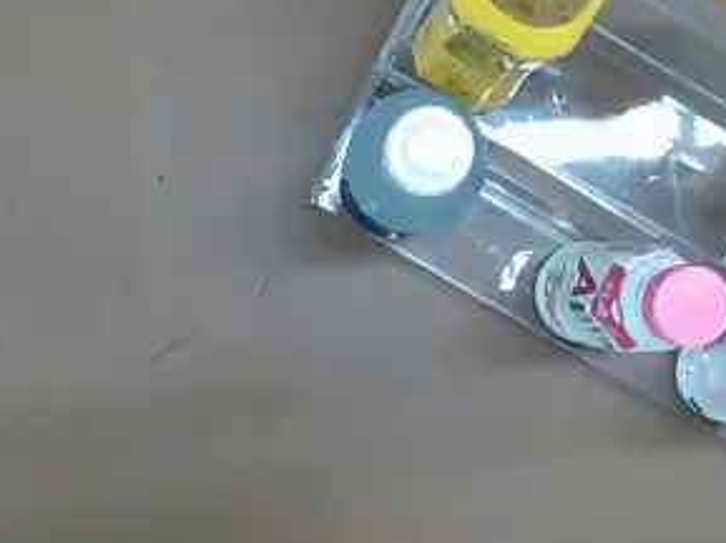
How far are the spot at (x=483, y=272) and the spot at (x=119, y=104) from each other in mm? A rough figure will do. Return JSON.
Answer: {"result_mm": 267}
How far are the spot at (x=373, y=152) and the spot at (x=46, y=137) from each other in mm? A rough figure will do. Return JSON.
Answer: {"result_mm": 291}
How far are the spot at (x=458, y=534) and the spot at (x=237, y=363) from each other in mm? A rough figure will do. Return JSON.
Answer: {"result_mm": 192}
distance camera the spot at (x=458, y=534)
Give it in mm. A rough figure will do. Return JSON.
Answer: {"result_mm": 663}
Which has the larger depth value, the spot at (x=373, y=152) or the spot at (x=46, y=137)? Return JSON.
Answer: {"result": "spot at (x=46, y=137)"}
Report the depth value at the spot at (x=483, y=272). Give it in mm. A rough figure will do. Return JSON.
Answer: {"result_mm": 658}
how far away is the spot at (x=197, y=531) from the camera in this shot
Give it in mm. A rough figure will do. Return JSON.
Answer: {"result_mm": 653}
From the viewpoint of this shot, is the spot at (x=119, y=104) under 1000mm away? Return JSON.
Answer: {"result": true}
